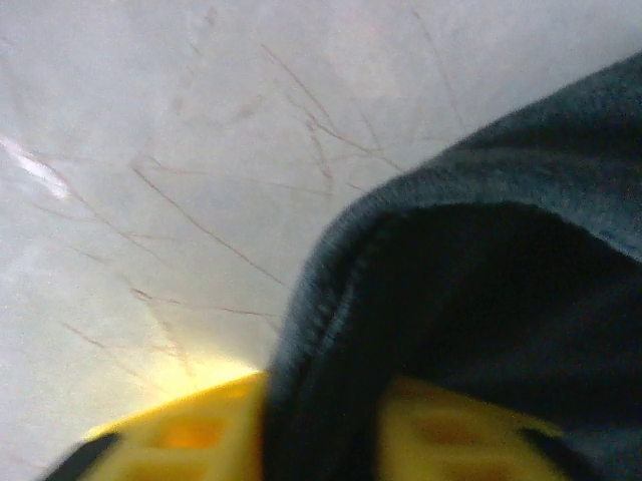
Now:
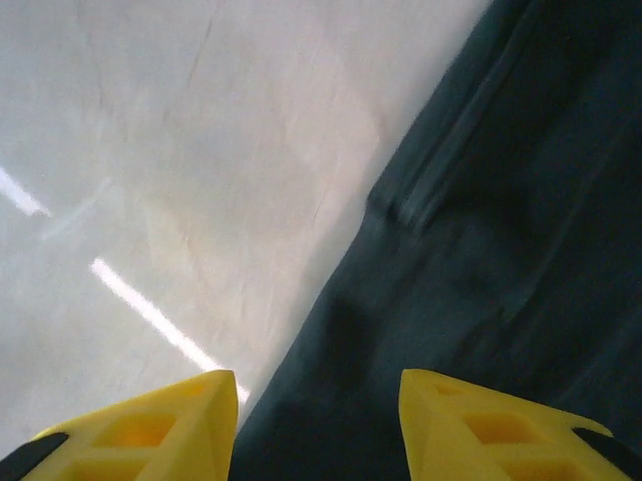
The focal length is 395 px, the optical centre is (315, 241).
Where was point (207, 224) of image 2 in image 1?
[204, 324]
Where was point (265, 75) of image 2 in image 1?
[303, 106]
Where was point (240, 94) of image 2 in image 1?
[260, 136]
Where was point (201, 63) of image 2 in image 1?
[196, 86]
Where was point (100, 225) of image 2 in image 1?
[41, 328]
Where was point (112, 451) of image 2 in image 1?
on the gripper
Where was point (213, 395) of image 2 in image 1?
on the gripper
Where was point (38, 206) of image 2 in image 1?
out of view
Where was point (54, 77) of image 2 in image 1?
out of view
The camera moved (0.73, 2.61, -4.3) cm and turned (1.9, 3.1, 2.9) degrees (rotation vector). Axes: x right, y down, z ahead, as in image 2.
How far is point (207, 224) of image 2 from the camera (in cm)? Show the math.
Same point in image 1: (204, 324)
Lens distortion: small
Corrected for the turn = (204, 324) rotated by (-1.9, -3.1, -2.9) degrees = (184, 346)
Parallax in y = 346 - 224 = 122 px
Pixels from centre = 346 - 241 = 105 px
Depth = (focal length * move down - pixels from centre * move ahead) / parallax = (395 * 2.61 - 105 * (-4.3)) / 122 = (1030.95 - (-451.5)) / 122 = 1482.45 / 122 = 12.2 cm
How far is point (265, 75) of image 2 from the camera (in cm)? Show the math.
Same point in image 1: (303, 106)
Lens distortion: small
Corrected for the turn = (303, 106) rotated by (-1.9, -3.1, -2.9) degrees = (275, 121)
Parallax in y = 121 - 75 = 46 px
Pixels from centre = 121 - 241 = -120 px
Depth = (focal length * move down - pixels from centre * move ahead) / parallax = (395 * 2.61 - (-120) * (-4.3)) / 46 = (1030.95 - 516) / 46 = 514.95 / 46 = 11.2 cm
